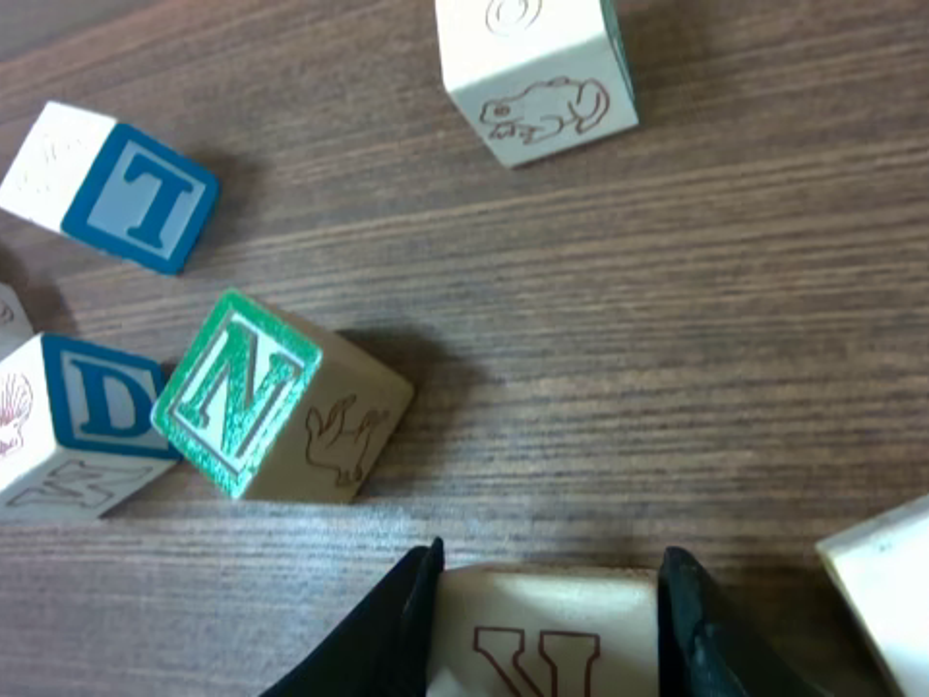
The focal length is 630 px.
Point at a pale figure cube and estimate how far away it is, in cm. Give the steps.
Position in the image: (531, 51)
Edge pixels: (445, 89), (624, 55)
Apparent span = √((624 − 445)² + (89 − 55)²) = 182 px
Actual span ≈ 3.2 cm
Depth = focal length × actual span / apparent span = 630 × 3.2 / 182 = 11.1 cm
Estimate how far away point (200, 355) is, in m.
0.11
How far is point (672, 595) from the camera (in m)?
0.08
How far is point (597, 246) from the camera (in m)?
0.13
